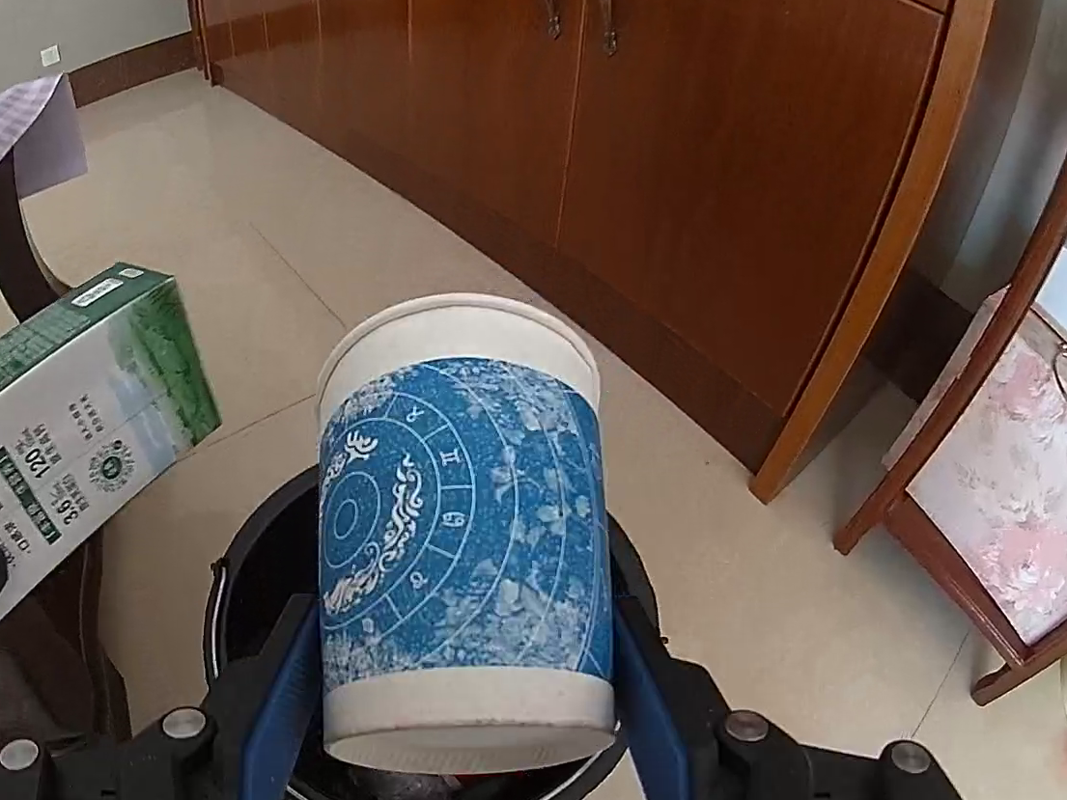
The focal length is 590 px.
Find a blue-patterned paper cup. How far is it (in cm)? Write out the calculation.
Location: (457, 409)
Edge pixels: (320, 537), (607, 529)
Span in pixels = sqrt((607 - 320)^2 + (537 - 529)^2) = 287 px
Actual span ≈ 5.5 cm
Depth = focal length * actual span / span in pixels = 590 * 5.5 / 287 = 11.3 cm
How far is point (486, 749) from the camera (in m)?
0.097
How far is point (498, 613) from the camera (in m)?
0.090
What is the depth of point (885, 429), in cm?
72.4
